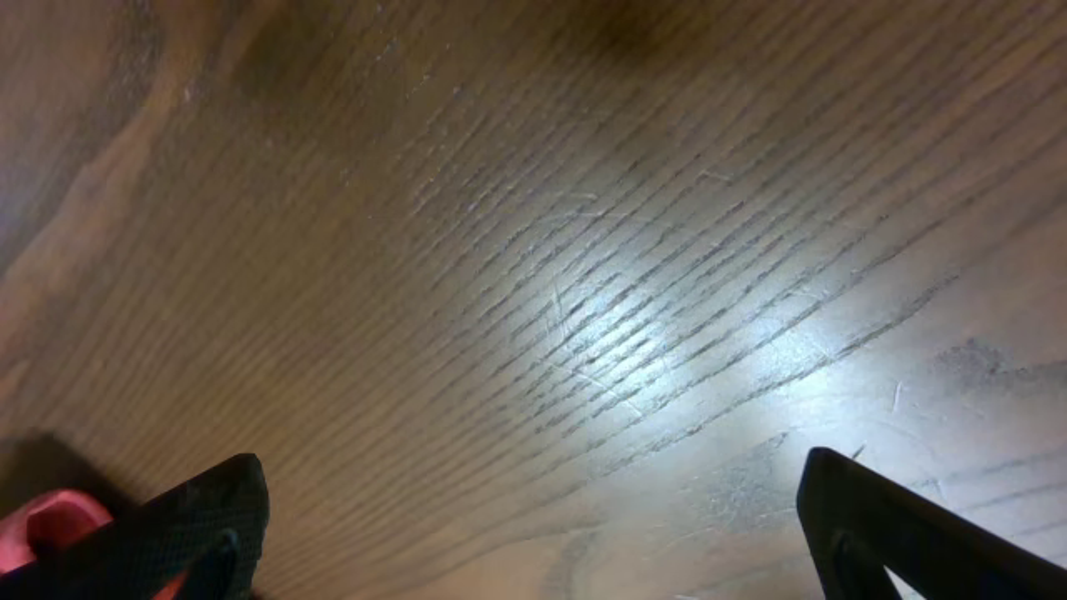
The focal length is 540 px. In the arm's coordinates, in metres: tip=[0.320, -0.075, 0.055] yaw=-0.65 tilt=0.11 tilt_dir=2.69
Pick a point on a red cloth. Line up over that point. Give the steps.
Red cloth: at (60, 515)
Going straight down, the gripper lands at: (555, 318)
Offset right in the picture ~ -0.199 m
Offset up in the picture ~ -0.103 m
Picture right, in the arm's axes = (cos(yaw), sin(yaw)) = (cos(-0.65), sin(-0.65)) = (0.796, -0.605)
Picture up, in the arm's axes = (-sin(yaw), cos(yaw)) = (0.605, 0.796)
Move = offset right * picture right + offset up * picture up = -0.199 * (0.796, -0.605) + (-0.103) * (0.605, 0.796) = (-0.221, 0.038) m
Target = tip + move = (0.320, -0.075) + (-0.221, 0.038) = (0.099, -0.037) m
Distance to move = sqrt((-0.221)**2 + 0.038**2) = 0.224 m
Already lined up (within 0.02 m)? 0.224 >= 0.02, so no
